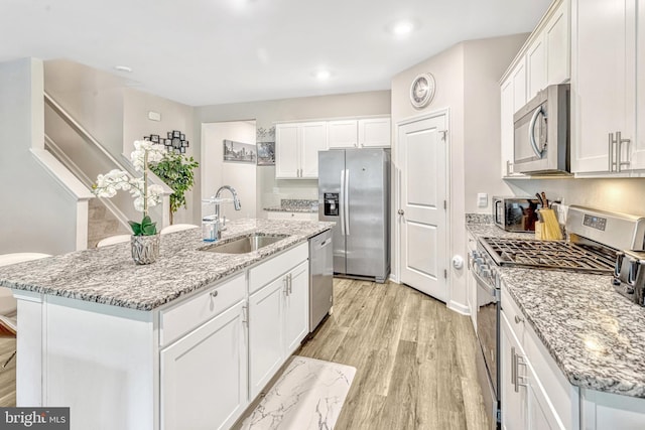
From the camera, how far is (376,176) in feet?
13.8

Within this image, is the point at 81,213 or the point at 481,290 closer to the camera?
the point at 481,290

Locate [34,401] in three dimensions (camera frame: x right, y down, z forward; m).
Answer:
(-1.17, 0.76, 1.33)

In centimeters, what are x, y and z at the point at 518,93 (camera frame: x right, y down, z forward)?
(148, -92, 247)

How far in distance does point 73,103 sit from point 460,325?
6047 mm

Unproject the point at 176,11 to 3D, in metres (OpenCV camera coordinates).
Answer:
(-1.18, -1.65, 2.64)

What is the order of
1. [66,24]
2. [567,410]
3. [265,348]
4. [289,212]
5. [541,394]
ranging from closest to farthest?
[567,410]
[541,394]
[265,348]
[66,24]
[289,212]

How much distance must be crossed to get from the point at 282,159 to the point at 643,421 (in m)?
4.82

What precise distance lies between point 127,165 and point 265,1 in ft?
11.5

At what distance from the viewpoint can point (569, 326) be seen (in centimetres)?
92

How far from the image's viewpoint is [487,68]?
3127 mm

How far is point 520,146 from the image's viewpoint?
2252 mm

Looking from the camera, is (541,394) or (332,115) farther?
(332,115)

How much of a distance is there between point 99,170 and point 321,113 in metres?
3.49

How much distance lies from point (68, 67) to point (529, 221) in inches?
238

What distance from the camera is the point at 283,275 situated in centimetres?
214

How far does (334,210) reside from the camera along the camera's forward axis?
446 centimetres

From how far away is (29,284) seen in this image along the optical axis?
1.29m

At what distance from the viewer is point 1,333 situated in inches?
74.2

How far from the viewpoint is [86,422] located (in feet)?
4.14

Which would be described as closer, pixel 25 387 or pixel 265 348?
pixel 25 387

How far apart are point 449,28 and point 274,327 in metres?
2.91

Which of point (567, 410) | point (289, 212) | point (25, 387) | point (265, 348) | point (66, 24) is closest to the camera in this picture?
point (567, 410)
